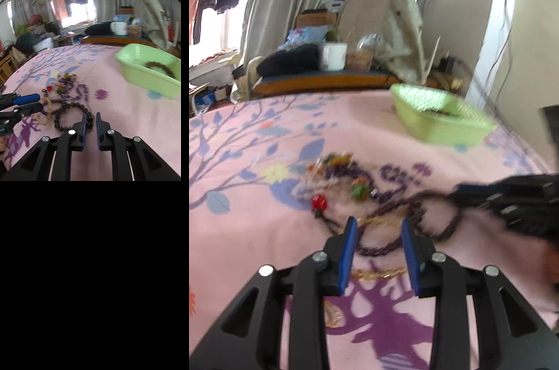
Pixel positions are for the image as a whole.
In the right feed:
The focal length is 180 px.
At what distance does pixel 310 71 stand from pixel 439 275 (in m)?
0.539

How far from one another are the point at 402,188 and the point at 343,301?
0.124 m

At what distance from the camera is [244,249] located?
113mm

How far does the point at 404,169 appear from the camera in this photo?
0.211m

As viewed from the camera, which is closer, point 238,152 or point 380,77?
point 238,152

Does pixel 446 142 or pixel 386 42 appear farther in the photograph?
pixel 386 42

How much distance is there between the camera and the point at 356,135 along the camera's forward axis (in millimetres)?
255

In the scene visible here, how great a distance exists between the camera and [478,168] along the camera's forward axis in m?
0.239

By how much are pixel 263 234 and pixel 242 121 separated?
265mm

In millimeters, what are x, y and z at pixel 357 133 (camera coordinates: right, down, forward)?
(-25, -77, 260)

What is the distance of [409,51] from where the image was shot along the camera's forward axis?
40.8 centimetres

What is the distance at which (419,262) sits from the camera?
76mm

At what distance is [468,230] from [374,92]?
16.56 inches

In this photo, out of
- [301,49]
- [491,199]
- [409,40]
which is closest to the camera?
[491,199]

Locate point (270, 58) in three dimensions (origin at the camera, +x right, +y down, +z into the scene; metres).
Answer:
(-0.281, -0.337, 0.332)

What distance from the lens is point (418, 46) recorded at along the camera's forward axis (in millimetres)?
383

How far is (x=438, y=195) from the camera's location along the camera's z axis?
18.8cm
